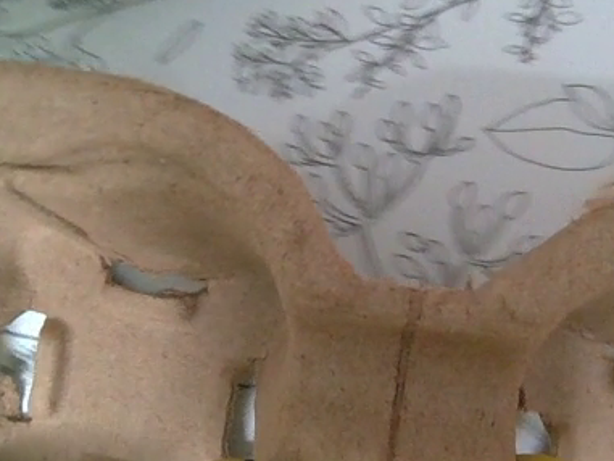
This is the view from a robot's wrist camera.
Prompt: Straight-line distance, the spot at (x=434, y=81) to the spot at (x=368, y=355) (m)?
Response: Close to 0.07 m.

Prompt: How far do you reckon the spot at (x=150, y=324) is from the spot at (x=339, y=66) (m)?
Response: Looks like 0.06 m.

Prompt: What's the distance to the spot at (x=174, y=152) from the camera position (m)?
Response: Depth: 0.08 m.

